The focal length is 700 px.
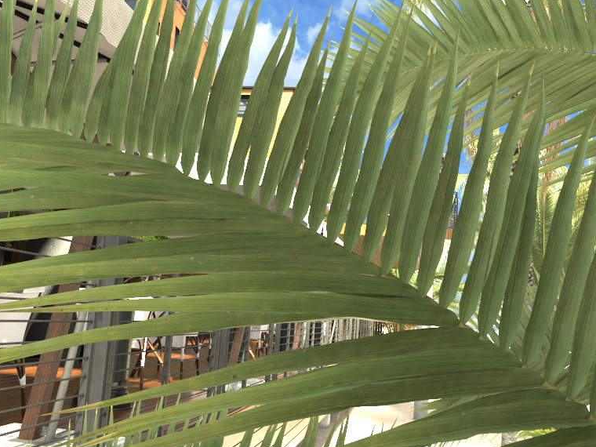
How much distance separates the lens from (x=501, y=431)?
0.38 m

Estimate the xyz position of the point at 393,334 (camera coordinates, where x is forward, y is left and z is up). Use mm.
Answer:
(458, -62, -72)

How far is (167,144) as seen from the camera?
66 centimetres

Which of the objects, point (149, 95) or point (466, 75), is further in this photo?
point (466, 75)

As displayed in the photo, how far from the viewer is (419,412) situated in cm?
1876

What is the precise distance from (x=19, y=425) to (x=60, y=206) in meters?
3.20

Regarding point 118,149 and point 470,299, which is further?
point 118,149

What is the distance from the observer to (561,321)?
523mm

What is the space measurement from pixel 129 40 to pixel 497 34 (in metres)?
1.04

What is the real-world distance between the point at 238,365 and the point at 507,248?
0.88 feet

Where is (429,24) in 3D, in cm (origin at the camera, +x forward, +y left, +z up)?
(170, -32, 49)

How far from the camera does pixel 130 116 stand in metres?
0.69

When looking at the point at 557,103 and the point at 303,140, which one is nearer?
the point at 303,140

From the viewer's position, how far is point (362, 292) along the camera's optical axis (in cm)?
49

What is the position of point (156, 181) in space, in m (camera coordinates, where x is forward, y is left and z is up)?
(0.54, 0.11, 0.03)

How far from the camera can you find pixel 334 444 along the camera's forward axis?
1376cm

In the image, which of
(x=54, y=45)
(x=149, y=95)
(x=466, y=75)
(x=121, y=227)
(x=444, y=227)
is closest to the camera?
(x=121, y=227)

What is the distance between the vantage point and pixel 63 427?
3.85m

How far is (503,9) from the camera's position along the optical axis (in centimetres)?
151

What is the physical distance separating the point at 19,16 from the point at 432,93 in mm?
2785

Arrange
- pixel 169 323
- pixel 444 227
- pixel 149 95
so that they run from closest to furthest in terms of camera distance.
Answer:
pixel 169 323 < pixel 444 227 < pixel 149 95

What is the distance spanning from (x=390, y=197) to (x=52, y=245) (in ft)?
25.0

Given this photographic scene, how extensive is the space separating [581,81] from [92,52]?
914 mm
